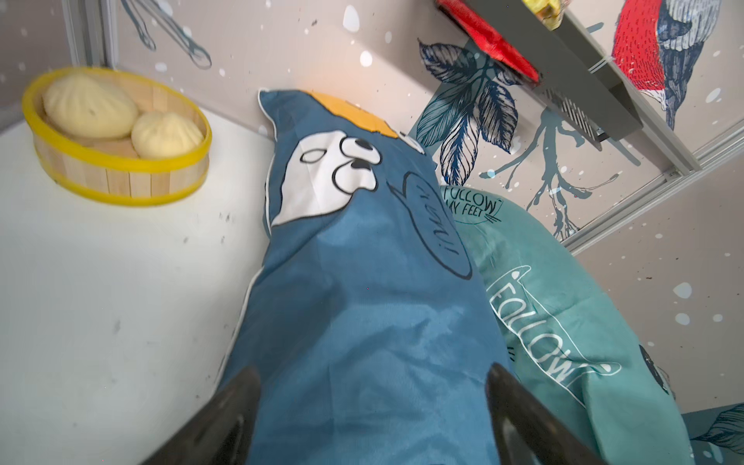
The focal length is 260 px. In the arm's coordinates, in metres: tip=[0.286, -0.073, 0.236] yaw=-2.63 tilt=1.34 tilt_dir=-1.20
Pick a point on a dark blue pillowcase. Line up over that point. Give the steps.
Dark blue pillowcase: pixel (370, 340)
Going straight down, the gripper lands: below the image
Error right in the image: about 0.044 m
Error up in the image: about 0.054 m
Image right, in the arm's axes = (cos(yaw), sin(yaw)) = (cos(-2.63), sin(-2.63)) = (-0.872, -0.490)
Image up, in the arm's axes = (-sin(yaw), cos(yaw)) = (0.490, -0.872)
Move = error right * image right + error up * image up = 0.044 * (-0.872, -0.490) + 0.054 * (0.490, -0.872) = (-0.012, -0.069) m
Target = tip + move = (0.286, -0.073) + (-0.012, -0.069) = (0.274, -0.142) m
Length of the move = sqrt((-0.012)^2 + (-0.069)^2) = 0.070 m
Lined up before moving (within 0.02 m)? 0.070 >= 0.02, so no
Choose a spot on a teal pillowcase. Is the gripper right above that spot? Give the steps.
Teal pillowcase: pixel (585, 367)
Going straight down, the gripper lands: below the image
Error right in the image: about 0.400 m
Error up in the image: about 0.109 m
Image right, in the arm's axes = (cos(yaw), sin(yaw)) = (cos(-2.63), sin(-2.63)) = (-0.872, -0.490)
Image up, in the arm's axes = (-sin(yaw), cos(yaw)) = (0.490, -0.872)
Move = error right * image right + error up * image up = 0.400 * (-0.872, -0.490) + 0.109 * (0.490, -0.872) = (-0.295, -0.291) m
Target = tip + move = (0.286, -0.073) + (-0.295, -0.291) = (-0.009, -0.364) m
Length of the move = sqrt((-0.295)^2 + (-0.291)^2) = 0.414 m
Lined up (within 0.02 m)? 0.414 >= 0.02, so no
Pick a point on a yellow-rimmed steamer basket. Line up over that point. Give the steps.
Yellow-rimmed steamer basket: pixel (99, 168)
Going straight down, the gripper lands: below the image
Error right in the image: about -0.221 m
Error up in the image: about 0.200 m
Image right, in the arm's axes = (cos(yaw), sin(yaw)) = (cos(-2.63), sin(-2.63)) = (-0.872, -0.490)
Image up, in the arm's axes = (-sin(yaw), cos(yaw)) = (0.490, -0.872)
Move = error right * image right + error up * image up = -0.221 * (-0.872, -0.490) + 0.200 * (0.490, -0.872) = (0.291, -0.066) m
Target = tip + move = (0.286, -0.073) + (0.291, -0.066) = (0.577, -0.139) m
Length of the move = sqrt(0.291^2 + (-0.066)^2) = 0.298 m
Lined up before moving (within 0.02 m)? 0.298 >= 0.02, so no
